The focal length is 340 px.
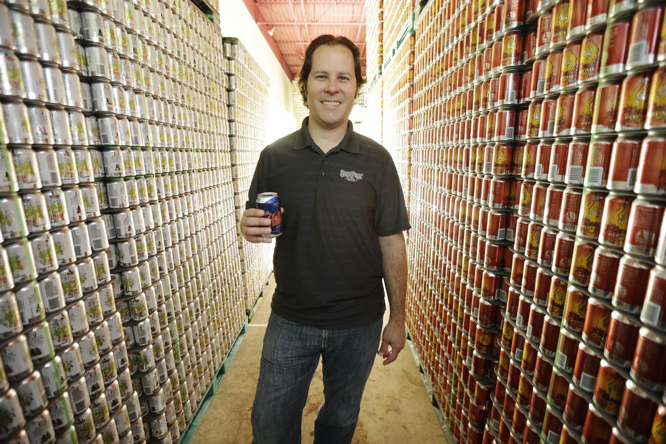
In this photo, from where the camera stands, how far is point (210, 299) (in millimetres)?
2521

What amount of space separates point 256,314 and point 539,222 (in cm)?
327

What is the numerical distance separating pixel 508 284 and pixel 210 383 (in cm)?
212

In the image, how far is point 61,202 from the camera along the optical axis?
1.15 meters

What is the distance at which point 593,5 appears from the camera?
36.1 inches

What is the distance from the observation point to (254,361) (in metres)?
2.93

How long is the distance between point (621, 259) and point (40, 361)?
169cm

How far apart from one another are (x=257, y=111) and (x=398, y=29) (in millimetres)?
1891

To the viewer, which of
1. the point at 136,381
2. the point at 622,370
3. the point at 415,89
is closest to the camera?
the point at 622,370

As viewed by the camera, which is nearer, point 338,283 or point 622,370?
point 622,370

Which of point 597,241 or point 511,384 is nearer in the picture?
point 597,241

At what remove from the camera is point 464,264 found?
6.15ft

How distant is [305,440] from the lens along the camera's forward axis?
2.05 m

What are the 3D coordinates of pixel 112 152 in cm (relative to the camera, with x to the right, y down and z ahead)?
(-96, -30, 148)

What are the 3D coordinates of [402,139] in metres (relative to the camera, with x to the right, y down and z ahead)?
(0.71, -0.85, 3.48)

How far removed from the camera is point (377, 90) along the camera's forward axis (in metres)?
5.51

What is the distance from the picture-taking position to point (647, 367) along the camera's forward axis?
2.49ft

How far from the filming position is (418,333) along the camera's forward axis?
2.88 m

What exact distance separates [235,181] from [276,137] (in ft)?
16.5

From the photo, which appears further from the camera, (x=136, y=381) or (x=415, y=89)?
(x=415, y=89)

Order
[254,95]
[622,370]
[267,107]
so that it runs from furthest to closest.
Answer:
[267,107] → [254,95] → [622,370]

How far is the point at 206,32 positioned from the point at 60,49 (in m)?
1.58

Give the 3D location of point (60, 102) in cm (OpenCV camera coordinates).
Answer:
(-92, -40, 114)
